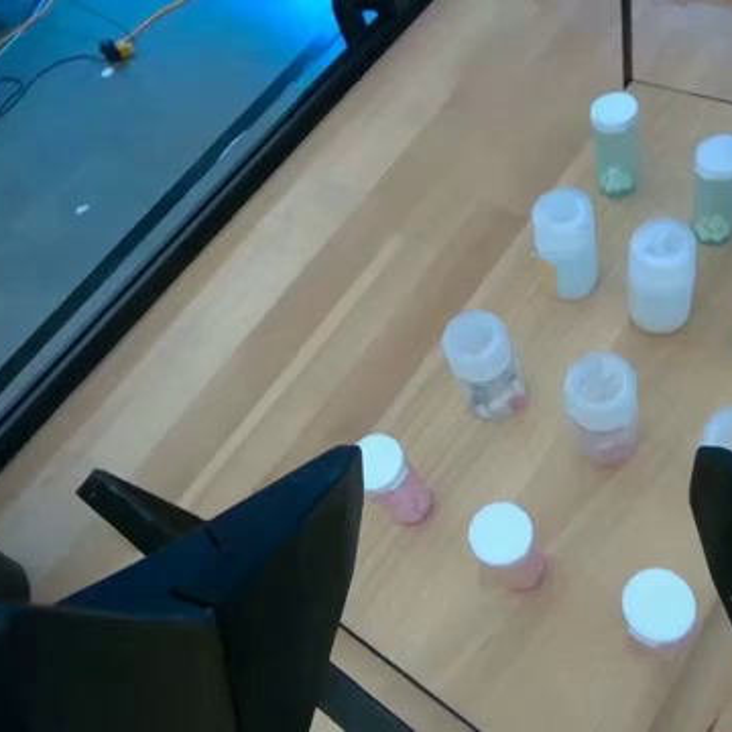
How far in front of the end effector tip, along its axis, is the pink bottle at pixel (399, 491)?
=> 171 millimetres
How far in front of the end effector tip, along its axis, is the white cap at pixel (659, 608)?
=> 101 millimetres
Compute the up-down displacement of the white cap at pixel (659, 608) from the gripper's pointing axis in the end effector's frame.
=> down: 109 millimetres
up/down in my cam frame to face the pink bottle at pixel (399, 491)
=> down
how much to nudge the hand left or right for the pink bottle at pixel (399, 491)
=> left: 41 millimetres
